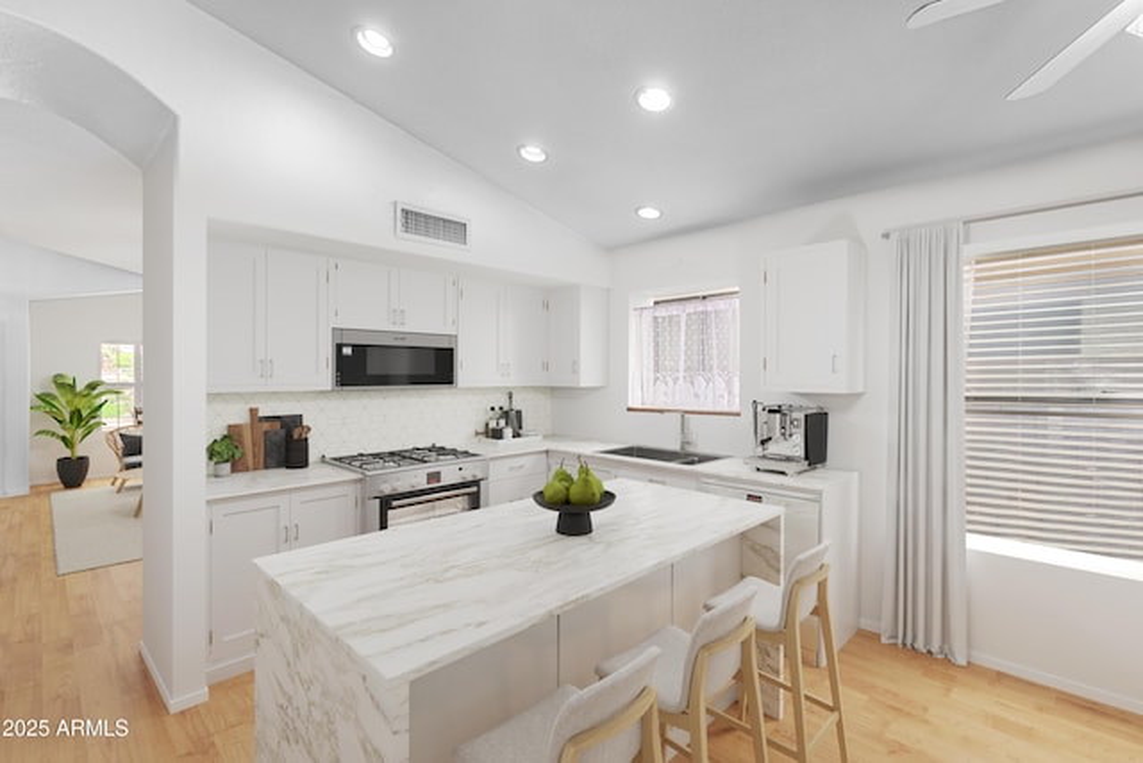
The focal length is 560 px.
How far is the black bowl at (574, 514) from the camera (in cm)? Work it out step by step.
Endpoints: (532, 497), (615, 496)
Physical size ≈ 29.2 cm
Size in pixels = √((615 − 532)² + (497 − 496)²) = 83 px
Distance = focal length × physical size ÷ size in pixels = 560 × 29.2 ÷ 83 = 197.0 cm
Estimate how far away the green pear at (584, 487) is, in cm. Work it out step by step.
Endpoints: (583, 463), (583, 505)
Physical size ≈ 14.4 cm
Size in pixels = 505 − 463 = 42 px
Distance = focal length × physical size ÷ size in pixels = 560 × 14.4 ÷ 42 = 192.0 cm
